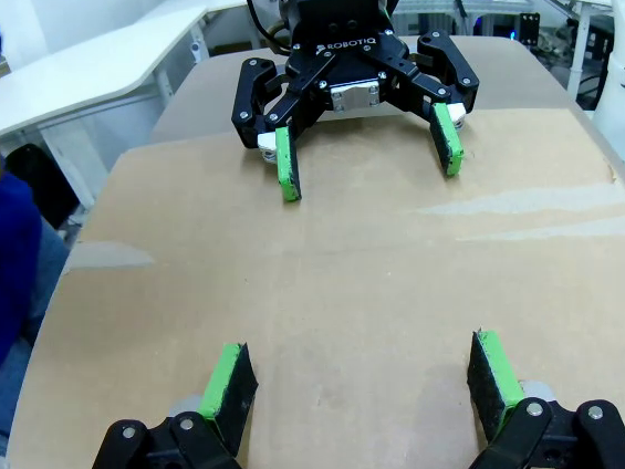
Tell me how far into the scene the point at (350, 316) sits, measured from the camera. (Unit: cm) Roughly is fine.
16 cm.
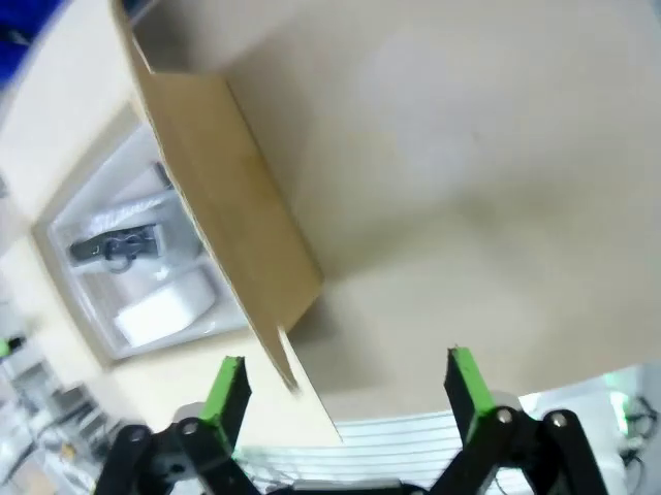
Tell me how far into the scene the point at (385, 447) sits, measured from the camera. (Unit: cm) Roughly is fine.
64 cm.
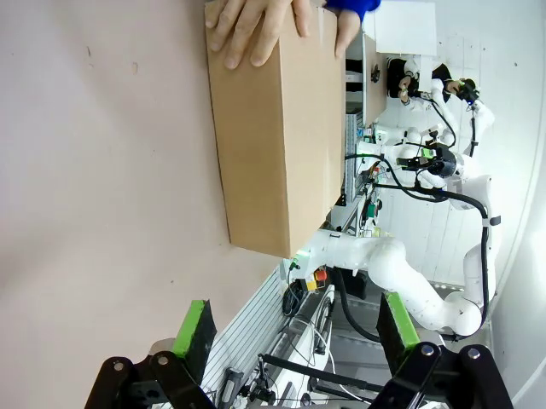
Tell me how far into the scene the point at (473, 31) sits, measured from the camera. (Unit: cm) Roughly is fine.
218 cm.
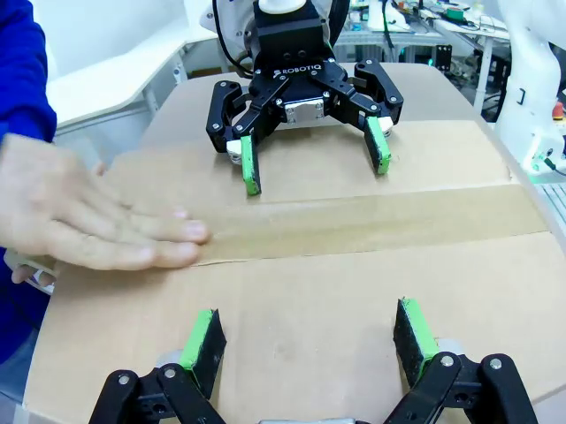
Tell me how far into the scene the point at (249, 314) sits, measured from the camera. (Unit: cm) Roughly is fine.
16 cm.
